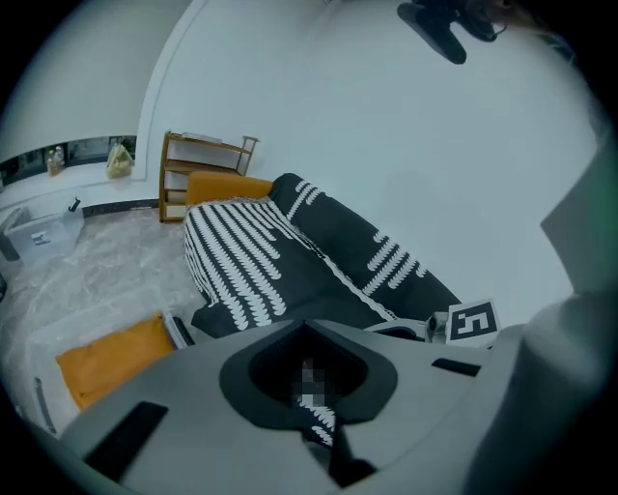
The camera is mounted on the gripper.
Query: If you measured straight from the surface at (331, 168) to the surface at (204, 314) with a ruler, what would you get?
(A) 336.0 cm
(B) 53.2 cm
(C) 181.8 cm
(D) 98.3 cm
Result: D
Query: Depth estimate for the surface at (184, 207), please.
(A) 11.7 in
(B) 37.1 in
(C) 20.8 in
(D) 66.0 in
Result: B
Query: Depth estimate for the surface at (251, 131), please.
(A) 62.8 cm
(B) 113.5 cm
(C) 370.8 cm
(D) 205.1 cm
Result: B
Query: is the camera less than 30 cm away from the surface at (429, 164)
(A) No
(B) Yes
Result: A
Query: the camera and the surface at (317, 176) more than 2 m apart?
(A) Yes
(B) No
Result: B
